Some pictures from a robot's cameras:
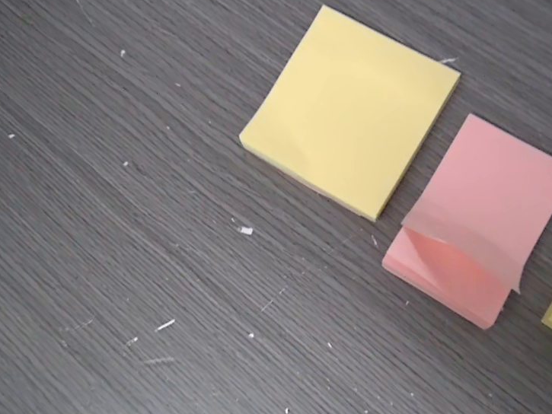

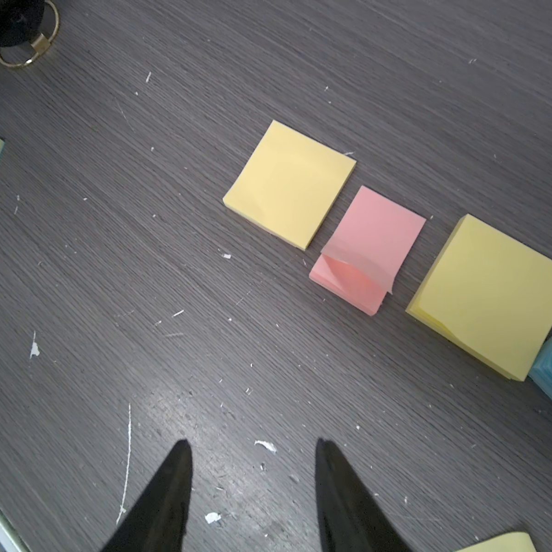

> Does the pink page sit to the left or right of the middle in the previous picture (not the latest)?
right
